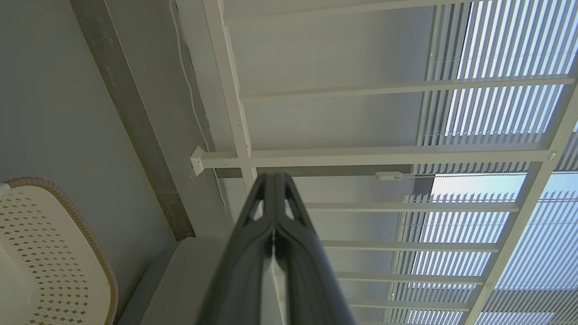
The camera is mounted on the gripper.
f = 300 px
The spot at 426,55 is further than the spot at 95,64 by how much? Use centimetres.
32

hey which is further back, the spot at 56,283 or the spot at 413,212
spot at 413,212

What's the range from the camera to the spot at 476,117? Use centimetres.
94

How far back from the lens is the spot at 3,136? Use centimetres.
41

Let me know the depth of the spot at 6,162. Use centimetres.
41

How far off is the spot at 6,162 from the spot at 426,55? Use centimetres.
104

